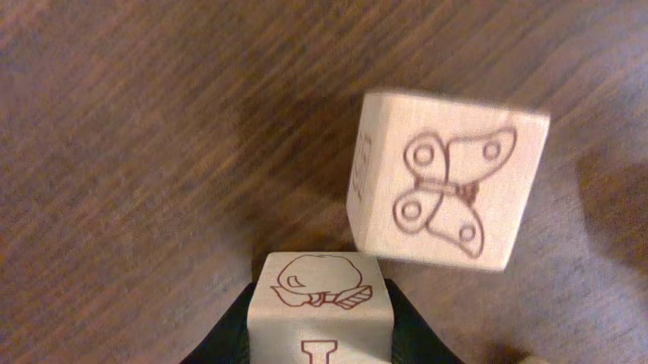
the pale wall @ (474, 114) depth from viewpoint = Not in this picture
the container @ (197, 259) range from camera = Not found
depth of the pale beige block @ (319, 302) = 0.071 m
